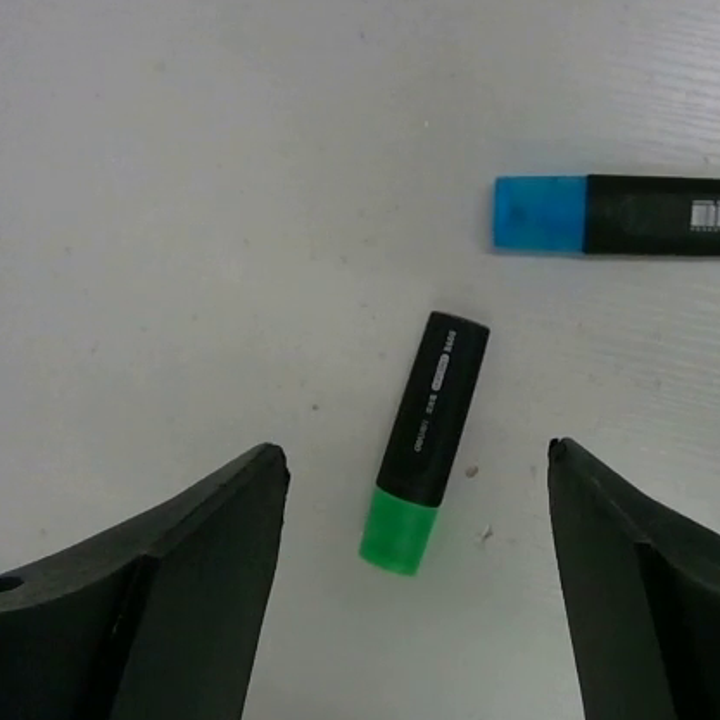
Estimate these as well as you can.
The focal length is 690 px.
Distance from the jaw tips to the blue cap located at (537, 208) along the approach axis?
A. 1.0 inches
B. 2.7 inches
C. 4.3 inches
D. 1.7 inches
C
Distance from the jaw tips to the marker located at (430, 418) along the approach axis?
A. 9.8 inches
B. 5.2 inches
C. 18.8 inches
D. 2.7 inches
D
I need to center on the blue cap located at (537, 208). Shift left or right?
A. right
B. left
A
